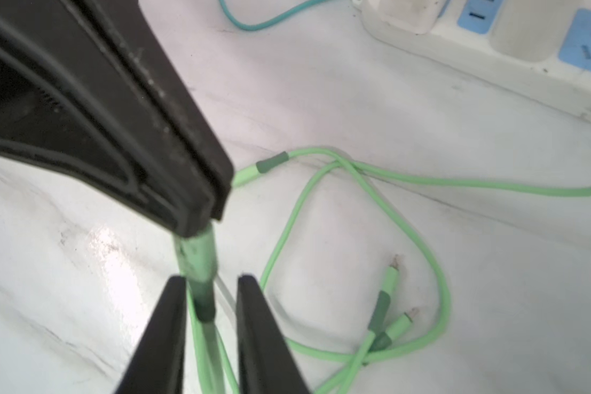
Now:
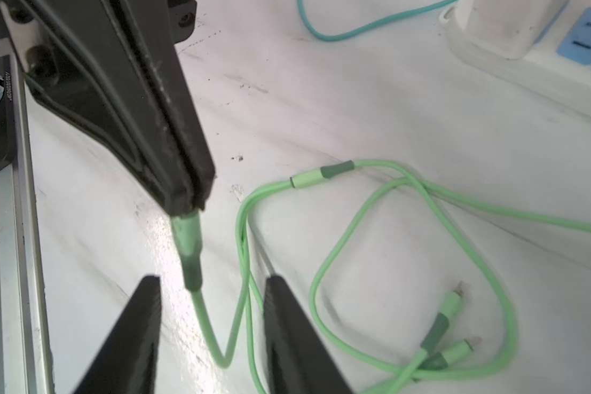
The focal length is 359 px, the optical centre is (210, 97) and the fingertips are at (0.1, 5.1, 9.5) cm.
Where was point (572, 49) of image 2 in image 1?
[469, 20]
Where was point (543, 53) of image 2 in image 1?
[446, 26]
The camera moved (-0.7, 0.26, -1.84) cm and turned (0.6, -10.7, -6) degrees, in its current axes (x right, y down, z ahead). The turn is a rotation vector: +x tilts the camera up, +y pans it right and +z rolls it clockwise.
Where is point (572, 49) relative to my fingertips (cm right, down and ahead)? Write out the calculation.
Same point in image 1: (469, 20)
Lens distortion: small
With the camera's turn undone = (469, 20) rotated by (-0.6, 10.7, 6) degrees = (596, 47)
Shift in x = 596 − 572 = 24 px
Pixels from centre = 596 − 210 = 386 px
Depth = (focal length × move right − pixels from centre × move ahead) / shift = (359 × (-0.7) − 386 × (-1.84)) / 24 = (-251.3 − (-710.24)) / 24 = 458.94 / 24 = 19.1 cm
Right of the camera ≈ 19.3 cm
Down from the camera ≈ -2.4 cm
Offset = (right, down, depth) − fingertips = (19.3, -2.4, 19.1) − (0.1, 5.1, 9.5) = (19.2, -7.5, 9.6) cm
If I closed now, would that point be between the fingertips? no
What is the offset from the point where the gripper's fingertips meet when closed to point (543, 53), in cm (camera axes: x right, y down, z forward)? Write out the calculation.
Same point in image 1: (446, 26)
Lens distortion: small
With the camera's turn undone = (446, 26) rotated by (-0.6, 10.7, 6) degrees = (564, 52)
Shift in x = 564 − 543 = 21 px
Pixels from centre = 564 − 210 = 354 px
Depth = (focal length × move right − pixels from centre × move ahead) / shift = (359 × (-0.7) − 354 × (-1.84)) / 21 = (-251.3 − (-651.36)) / 21 = 400.06 / 21 = 19.1 cm
Right of the camera ≈ 17.8 cm
Down from the camera ≈ -2.2 cm
Offset = (right, down, depth) − fingertips = (17.8, -2.2, 19.1) − (0.1, 5.1, 9.5) = (17.7, -7.3, 9.6) cm
If I closed now, would that point be between the fingertips? no
